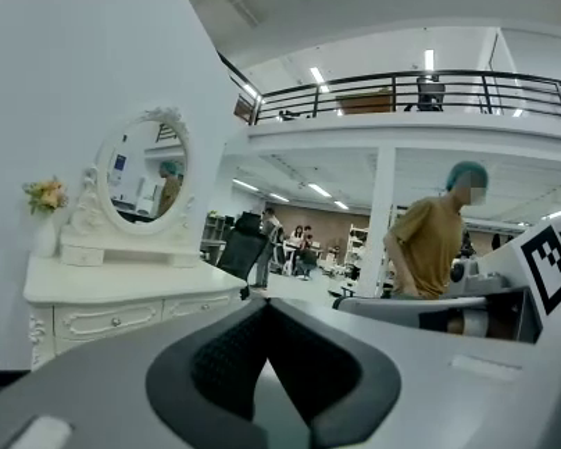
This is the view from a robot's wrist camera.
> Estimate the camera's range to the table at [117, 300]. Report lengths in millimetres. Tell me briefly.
Somewhere near 552 millimeters.
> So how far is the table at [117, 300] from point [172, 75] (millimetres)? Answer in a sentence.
I'd say 1123 millimeters.
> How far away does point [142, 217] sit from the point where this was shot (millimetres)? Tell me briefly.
Somewhere near 968 millimeters.
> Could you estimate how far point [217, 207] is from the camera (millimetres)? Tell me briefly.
Looks like 4667 millimeters.
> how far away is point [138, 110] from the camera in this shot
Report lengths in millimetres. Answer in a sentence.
I'd estimate 793 millimeters.
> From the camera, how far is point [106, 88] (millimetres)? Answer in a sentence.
The depth is 635 millimeters.
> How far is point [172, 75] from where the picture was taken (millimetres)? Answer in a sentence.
Point [172, 75] sits about 884 millimeters away.
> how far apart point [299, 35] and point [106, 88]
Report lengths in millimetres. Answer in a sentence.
My estimate is 4189 millimeters.
